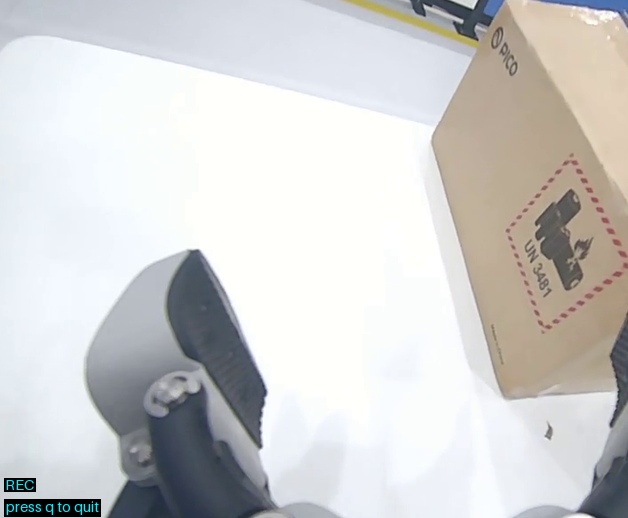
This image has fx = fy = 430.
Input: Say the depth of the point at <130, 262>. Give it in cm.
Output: Roughly 31.1 cm.
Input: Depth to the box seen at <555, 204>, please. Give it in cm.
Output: I'd say 25.6 cm.
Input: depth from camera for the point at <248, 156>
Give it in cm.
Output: It's 39.1 cm away.
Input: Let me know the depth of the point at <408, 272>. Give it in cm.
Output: Around 35.5 cm.
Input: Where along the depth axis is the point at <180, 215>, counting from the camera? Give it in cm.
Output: The point at <180, 215> sits about 34.1 cm away.
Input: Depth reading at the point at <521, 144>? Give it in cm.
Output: The depth is 29.6 cm.
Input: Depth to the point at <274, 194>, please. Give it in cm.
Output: Estimated at 37.3 cm.
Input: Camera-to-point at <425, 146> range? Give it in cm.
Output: Depth: 46.6 cm.
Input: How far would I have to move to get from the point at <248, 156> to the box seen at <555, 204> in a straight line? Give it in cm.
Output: 25.8 cm or so.
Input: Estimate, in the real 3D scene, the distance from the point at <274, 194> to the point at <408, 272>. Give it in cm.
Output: Around 13.0 cm, point to point.
